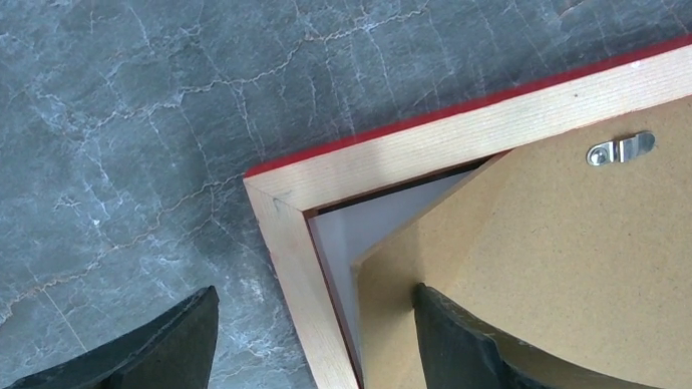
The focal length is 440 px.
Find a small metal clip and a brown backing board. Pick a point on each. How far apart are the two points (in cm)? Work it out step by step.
Small metal clip: pixel (617, 150), depth ~ 15.0 cm
Brown backing board: pixel (579, 251), depth ~ 16.4 cm
Offset in the image plane ~ 3.6 cm
Depth offset = 16.4 - 15.0 = 1.4 cm
Straight-line distance = sqrt(offset in the image plane**2 + depth offset**2) = sqrt(3.6**2 + 1.4**2) = 3.9 cm
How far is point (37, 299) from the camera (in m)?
0.17
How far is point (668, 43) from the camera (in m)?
0.14
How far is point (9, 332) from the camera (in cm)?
17.5
